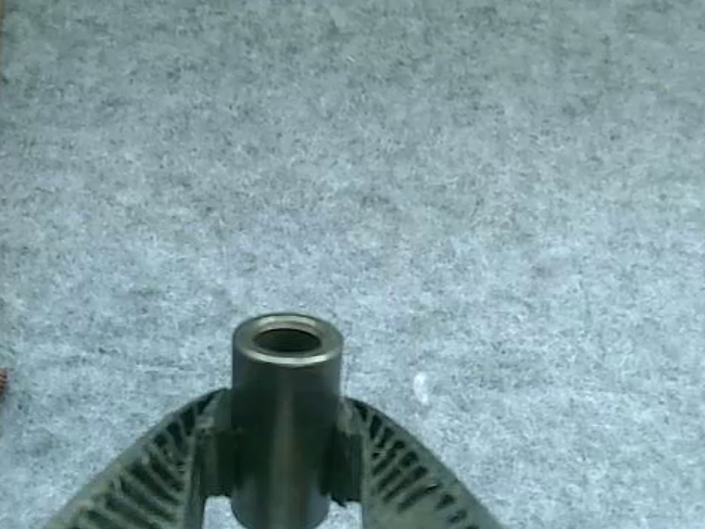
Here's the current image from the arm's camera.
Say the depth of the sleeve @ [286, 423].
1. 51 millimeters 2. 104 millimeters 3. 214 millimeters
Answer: 2. 104 millimeters
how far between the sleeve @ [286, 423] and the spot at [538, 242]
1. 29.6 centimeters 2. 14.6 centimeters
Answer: 2. 14.6 centimeters
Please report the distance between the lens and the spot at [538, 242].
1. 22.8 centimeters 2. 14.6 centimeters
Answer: 1. 22.8 centimeters
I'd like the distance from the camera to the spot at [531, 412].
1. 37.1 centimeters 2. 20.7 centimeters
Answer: 2. 20.7 centimeters
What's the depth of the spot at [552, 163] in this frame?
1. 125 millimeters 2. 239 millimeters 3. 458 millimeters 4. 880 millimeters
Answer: 2. 239 millimeters
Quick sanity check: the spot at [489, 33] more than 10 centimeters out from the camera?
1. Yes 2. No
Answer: 1. Yes
